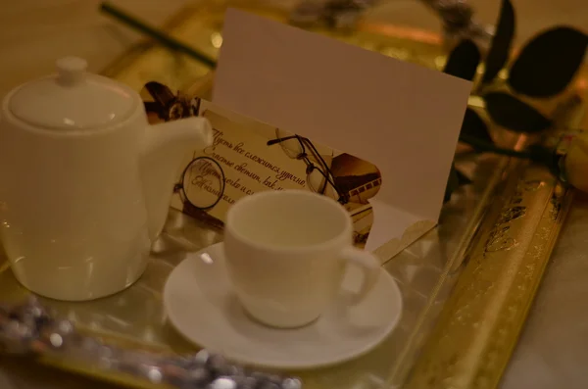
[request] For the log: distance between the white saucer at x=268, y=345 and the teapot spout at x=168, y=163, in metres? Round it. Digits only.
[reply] 0.11
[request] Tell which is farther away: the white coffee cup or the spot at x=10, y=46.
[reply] spot at x=10, y=46
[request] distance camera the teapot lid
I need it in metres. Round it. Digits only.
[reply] 0.53
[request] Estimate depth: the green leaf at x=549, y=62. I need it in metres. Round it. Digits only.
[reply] 0.74
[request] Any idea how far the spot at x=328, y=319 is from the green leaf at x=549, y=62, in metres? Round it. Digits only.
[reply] 0.29
